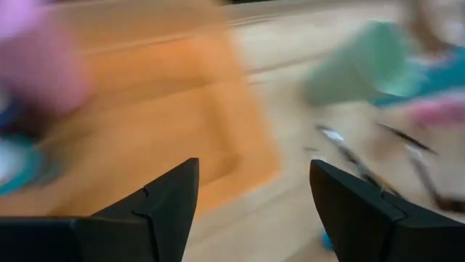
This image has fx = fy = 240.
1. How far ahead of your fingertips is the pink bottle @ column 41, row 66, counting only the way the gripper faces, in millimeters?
Roughly 45 mm.
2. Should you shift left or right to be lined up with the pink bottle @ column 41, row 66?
Left.
